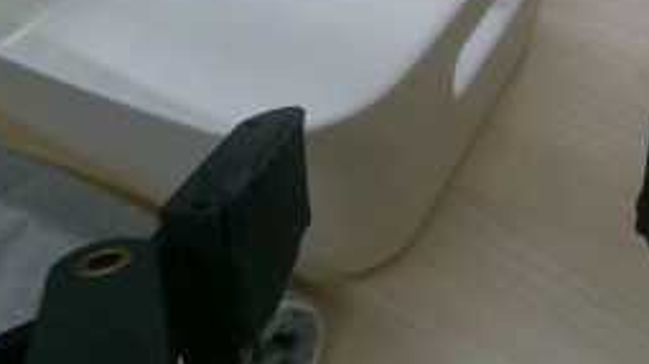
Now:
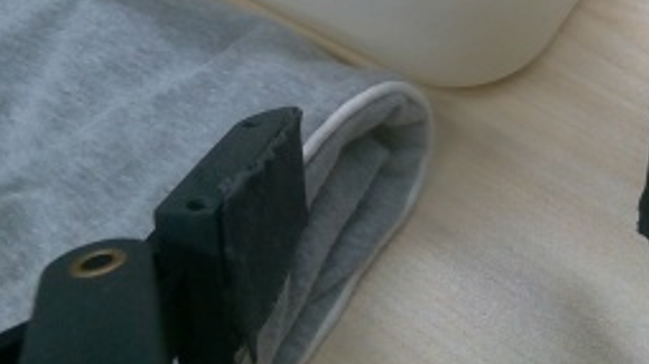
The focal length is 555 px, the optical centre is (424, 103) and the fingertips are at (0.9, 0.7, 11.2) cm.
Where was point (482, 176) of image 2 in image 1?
[369, 350]
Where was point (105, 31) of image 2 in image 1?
[49, 257]
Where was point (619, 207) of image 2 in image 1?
out of view
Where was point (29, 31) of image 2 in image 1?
out of view
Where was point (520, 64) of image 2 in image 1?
[396, 250]
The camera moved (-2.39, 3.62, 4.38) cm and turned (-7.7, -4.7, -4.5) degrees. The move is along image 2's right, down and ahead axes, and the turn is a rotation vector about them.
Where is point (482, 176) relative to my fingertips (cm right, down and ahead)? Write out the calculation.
In image 1: (369, 350)
Lens distortion: small
Without the rotation = (369, 350) rotated by (7.7, 4.7, 4.5) degrees = (401, 261)
Parallax in y = 261 - 176 = 85 px
Pixels from centre = 261 - 103 = 158 px
Depth = (focal length * move down - pixels from centre * move ahead) / parallax = (555 * 3.62 - 158 * 4.38) / 85 = (2009.1 - 692.04) / 85 = 1317.06 / 85 = 15.5 cm
Right of the camera = (x - centre x) * depth / focal length = (482 - 424) * 15.5 / 555 = 1.6 cm
Down from the camera = (y - centre y) * depth / focal length = (176 - 103) * 15.5 / 555 = 2.0 cm
From the fingertips = (right, down, depth) - fingertips = (1.6, 2.0, 15.5) - (0.9, 0.7, 11.2) = (0.7, 1.3, 4.3) cm
Between the fingers? no
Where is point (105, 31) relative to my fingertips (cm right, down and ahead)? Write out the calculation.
In image 1: (49, 257)
Lens distortion: small
Without the rotation = (49, 257) rotated by (7.7, 4.7, 4.5) degrees = (112, 148)
Parallax in y = 148 - 31 = 117 px
Pixels from centre = 148 - 103 = 45 px
Depth = (focal length * move down - pixels from centre * move ahead) / parallax = (555 * 3.62 - 45 * 4.38) / 117 = (2009.1 - 197.1) / 117 = 1812 / 117 = 15.5 cm
Right of the camera = (x - centre x) * depth / focal length = (105 - 424) * 15.5 / 555 = -8.9 cm
Down from the camera = (y - centre y) * depth / focal length = (31 - 103) * 15.5 / 555 = -2.0 cm
From the fingertips = (right, down, depth) - fingertips = (-8.9, -2.0, 15.5) - (0.9, 0.7, 11.2) = (-9.8, -2.7, 4.3) cm
Between the fingers? no
